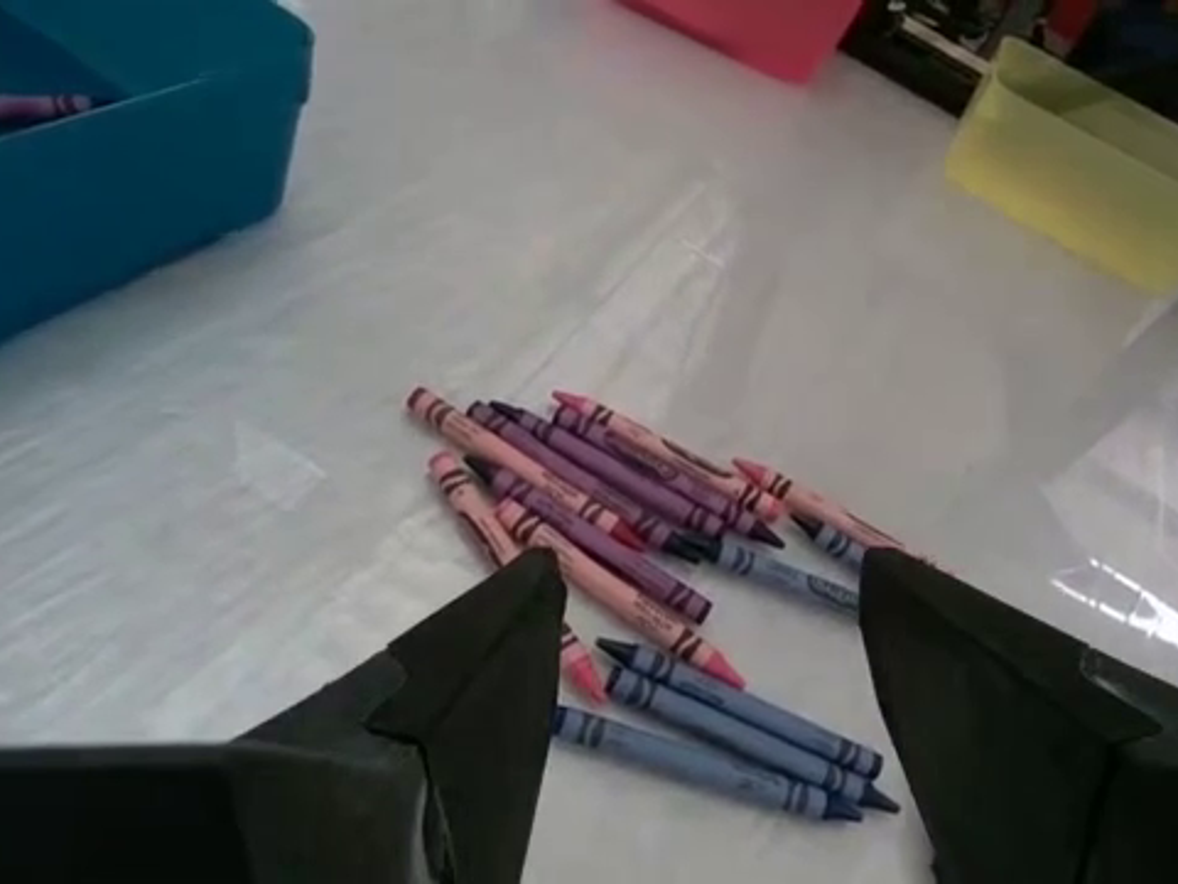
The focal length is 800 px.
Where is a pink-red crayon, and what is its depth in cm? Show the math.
Location: (649, 617)
Edges: (499, 508), (743, 686)
Apparent span = √((743 − 499)² + (686 − 508)²) = 302 px
Real span ≈ 8.9 cm
Distance from the camera = focal length × real span / apparent span = 800 × 8.9 / 302 = 23.6 cm
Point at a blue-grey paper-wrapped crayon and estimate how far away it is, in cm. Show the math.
Location: (639, 691)
Edges: (607, 678), (897, 805)
Apparent span = √((897 − 607)² + (805 − 678)²) = 317 px
Real span ≈ 9.2 cm
Distance from the camera = focal length × real span / apparent span = 800 × 9.2 / 317 = 23.2 cm
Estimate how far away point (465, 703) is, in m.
0.07
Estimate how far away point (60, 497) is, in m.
0.21
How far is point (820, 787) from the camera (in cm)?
22.0
